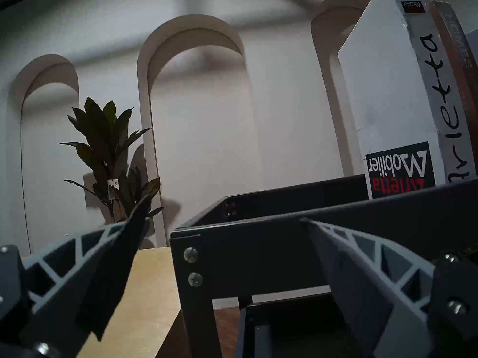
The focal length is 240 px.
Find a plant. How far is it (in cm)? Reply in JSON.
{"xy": [106, 132], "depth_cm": 137.3}
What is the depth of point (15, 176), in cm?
178.5
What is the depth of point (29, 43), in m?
1.79
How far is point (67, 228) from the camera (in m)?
1.77
